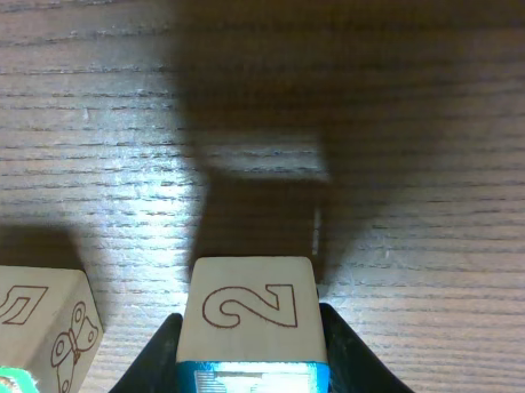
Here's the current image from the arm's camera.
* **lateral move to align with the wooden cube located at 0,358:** left: 0.05 m
